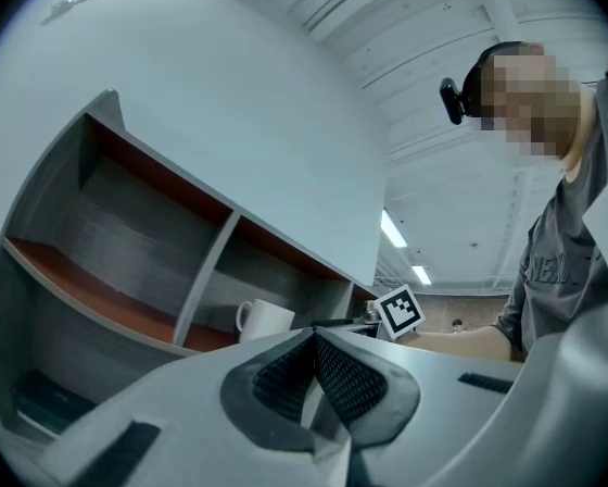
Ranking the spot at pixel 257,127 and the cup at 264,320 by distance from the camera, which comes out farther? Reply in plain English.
It would be the spot at pixel 257,127.

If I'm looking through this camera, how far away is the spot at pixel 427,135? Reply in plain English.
The camera is 1.200 m from the spot at pixel 427,135.

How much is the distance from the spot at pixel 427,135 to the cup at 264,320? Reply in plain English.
Roughly 1.971 m in a straight line.

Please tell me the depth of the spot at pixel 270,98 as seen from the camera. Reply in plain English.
The depth is 0.446 m.

